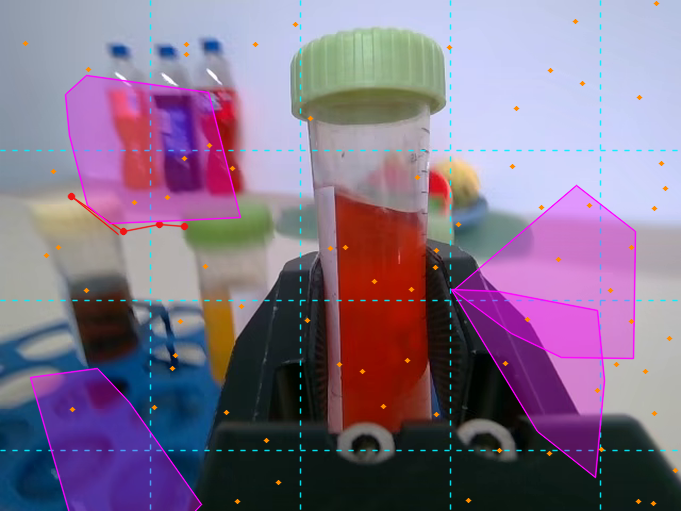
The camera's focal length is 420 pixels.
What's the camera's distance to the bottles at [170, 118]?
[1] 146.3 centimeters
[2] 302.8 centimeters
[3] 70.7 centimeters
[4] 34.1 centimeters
3
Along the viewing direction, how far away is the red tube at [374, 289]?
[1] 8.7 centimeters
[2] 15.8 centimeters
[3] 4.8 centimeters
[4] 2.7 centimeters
1
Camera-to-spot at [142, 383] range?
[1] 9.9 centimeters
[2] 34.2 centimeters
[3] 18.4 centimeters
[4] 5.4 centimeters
3
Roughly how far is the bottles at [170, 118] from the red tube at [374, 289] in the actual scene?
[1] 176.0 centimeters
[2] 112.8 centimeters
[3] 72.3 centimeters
3
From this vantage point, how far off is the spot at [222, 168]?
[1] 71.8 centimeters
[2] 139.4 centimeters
1
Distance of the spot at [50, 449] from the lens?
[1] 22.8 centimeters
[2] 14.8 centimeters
2
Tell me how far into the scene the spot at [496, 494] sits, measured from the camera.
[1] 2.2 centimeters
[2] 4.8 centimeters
2
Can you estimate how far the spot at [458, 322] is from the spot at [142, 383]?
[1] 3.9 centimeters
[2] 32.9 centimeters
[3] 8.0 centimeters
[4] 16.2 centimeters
4
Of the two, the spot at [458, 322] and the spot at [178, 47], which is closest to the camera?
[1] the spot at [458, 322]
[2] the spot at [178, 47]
1
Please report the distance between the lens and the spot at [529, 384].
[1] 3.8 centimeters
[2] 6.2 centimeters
2
